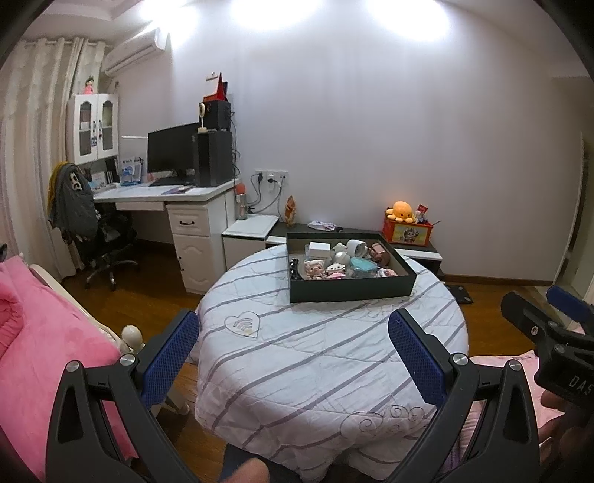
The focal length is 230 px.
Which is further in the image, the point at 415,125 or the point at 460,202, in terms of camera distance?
the point at 460,202

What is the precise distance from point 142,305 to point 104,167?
163.2 centimetres

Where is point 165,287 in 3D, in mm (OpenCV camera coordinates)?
(-985, 333, 1573)

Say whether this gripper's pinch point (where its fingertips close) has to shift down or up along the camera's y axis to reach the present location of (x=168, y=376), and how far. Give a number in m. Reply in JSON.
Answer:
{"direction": "down", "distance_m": 0.019}

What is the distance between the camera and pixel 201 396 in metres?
0.304

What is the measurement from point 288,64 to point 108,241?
1.921 m

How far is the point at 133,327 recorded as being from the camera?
52.7 centimetres

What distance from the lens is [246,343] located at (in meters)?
0.345

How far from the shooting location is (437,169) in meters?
1.391

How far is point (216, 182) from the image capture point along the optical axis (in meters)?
1.420

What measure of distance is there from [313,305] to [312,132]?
1367 millimetres

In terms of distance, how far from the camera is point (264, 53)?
1247 millimetres

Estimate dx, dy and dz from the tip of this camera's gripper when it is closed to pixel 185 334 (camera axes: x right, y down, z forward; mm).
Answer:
(-49, 7, -38)

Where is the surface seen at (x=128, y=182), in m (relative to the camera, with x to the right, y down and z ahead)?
(-1.625, -0.621, 1.792)

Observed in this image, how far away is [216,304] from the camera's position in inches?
16.84

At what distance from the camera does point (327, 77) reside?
127.0cm

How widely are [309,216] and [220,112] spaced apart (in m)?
0.992

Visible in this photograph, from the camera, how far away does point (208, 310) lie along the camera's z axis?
1.370 feet

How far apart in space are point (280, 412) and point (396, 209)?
143.4cm

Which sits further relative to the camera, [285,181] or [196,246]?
[285,181]

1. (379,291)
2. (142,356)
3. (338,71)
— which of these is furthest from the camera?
(338,71)

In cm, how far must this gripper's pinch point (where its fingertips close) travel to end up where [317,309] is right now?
31.9

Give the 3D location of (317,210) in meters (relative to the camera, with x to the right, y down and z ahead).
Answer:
(0.191, -0.258, 1.692)

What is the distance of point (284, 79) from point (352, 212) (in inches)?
43.83

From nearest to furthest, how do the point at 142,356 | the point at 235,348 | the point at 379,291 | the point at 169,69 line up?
the point at 142,356 → the point at 235,348 → the point at 379,291 → the point at 169,69

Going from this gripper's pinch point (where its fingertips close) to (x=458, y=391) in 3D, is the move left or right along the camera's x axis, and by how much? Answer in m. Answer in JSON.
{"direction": "right", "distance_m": 0.053}

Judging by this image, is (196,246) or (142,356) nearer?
(142,356)
